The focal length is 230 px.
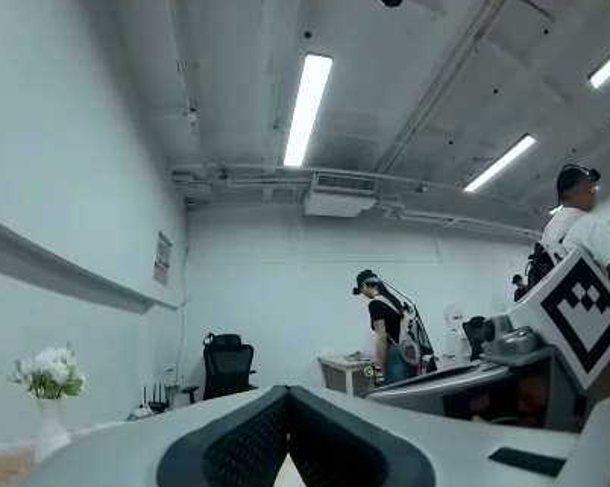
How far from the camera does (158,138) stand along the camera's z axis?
2016mm

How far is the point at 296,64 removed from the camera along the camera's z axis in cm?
176.8

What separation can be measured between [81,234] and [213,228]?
212.9cm

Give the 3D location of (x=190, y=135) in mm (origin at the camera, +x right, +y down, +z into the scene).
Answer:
(-1146, -1139, 2106)

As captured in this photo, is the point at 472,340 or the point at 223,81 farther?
the point at 472,340

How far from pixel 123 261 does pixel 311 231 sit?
2.473 m

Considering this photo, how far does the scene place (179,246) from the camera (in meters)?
2.733

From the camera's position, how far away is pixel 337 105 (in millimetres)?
2310

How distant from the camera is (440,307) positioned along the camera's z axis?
338.2 centimetres

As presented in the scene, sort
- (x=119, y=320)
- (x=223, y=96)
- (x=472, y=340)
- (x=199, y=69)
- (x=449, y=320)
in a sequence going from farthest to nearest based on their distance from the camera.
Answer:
(x=449, y=320), (x=472, y=340), (x=223, y=96), (x=199, y=69), (x=119, y=320)

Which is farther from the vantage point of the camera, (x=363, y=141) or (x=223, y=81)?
(x=363, y=141)

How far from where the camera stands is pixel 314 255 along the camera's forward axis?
327.0 cm

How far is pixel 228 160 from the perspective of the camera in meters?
2.751

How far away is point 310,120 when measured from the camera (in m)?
1.828

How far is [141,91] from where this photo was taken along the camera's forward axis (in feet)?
5.016

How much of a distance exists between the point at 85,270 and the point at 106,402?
1014 mm

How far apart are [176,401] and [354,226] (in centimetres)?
347.0

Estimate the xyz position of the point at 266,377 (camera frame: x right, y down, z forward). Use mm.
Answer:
(-466, 1666, 2521)

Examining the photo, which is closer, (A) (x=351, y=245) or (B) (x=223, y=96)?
(B) (x=223, y=96)

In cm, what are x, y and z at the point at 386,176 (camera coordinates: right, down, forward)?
(101.8, -84.8, 280.9)

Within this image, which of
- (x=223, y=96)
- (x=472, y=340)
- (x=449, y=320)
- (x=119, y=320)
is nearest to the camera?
(x=119, y=320)

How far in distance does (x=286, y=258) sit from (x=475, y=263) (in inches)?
141.63

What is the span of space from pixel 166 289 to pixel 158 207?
900mm
